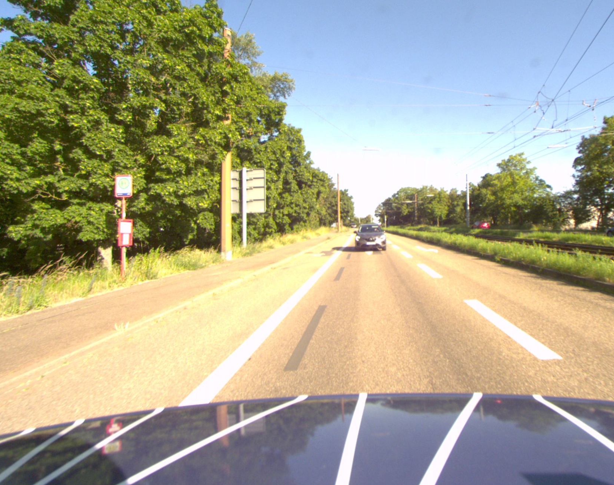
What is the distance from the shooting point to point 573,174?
31.9 metres

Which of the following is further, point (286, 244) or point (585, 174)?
point (585, 174)

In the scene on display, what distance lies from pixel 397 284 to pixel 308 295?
242 centimetres

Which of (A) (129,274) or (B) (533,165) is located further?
(B) (533,165)

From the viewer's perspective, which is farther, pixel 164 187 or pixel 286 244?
pixel 286 244

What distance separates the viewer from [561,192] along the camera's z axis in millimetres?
46380

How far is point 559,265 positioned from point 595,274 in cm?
145

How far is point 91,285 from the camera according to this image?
8.72 m

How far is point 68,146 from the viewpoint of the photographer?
49.5 feet

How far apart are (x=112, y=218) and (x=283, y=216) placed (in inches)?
903

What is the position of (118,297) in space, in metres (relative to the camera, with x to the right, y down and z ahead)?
(-4.53, 1.32, 9.43)

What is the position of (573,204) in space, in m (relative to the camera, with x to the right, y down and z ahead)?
(34.29, -4.74, 38.16)

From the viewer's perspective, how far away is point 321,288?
9.28 m

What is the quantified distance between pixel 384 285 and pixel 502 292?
9.62 feet

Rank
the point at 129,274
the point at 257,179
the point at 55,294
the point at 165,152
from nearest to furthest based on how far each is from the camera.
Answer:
the point at 55,294 → the point at 129,274 → the point at 165,152 → the point at 257,179

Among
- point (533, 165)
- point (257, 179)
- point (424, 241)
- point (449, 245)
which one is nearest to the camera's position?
point (449, 245)

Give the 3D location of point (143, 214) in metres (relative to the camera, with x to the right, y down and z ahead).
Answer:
(-5.94, -1.10, 13.96)

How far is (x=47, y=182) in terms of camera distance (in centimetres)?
1203

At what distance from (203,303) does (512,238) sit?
25350mm

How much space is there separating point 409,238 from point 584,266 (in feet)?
81.9

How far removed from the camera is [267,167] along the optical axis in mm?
23141

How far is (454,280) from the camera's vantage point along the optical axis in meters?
8.82

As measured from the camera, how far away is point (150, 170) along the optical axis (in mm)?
13799
